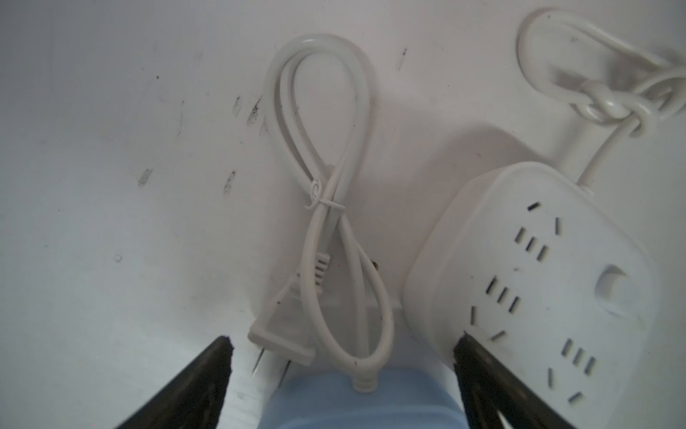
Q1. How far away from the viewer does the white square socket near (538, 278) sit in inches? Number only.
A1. 4.1

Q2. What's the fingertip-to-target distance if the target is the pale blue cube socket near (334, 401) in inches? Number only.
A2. 1.0

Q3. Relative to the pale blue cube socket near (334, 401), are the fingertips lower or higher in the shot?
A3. higher

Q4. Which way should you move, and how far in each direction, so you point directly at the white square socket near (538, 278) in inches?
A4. right 3.4, up 0.6

